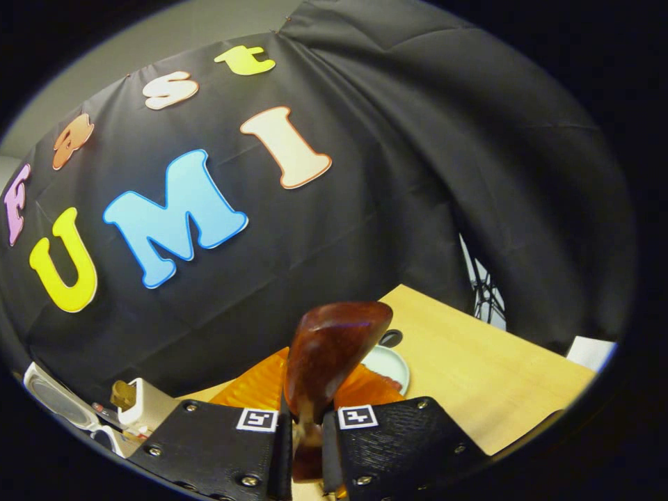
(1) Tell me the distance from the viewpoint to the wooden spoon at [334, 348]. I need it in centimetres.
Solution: 5.9cm.
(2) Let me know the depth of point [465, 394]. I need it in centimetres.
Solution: 22.8cm.
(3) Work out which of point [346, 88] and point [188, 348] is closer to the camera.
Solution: Point [188, 348].
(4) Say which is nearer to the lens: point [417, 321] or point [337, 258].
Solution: Point [417, 321].
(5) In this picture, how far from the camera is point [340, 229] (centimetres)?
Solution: 62.5cm.
